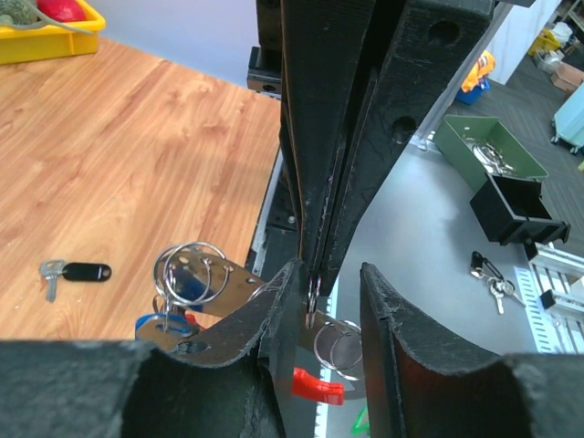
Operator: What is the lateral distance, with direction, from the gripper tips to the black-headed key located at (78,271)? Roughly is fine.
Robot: left by 29 centimetres
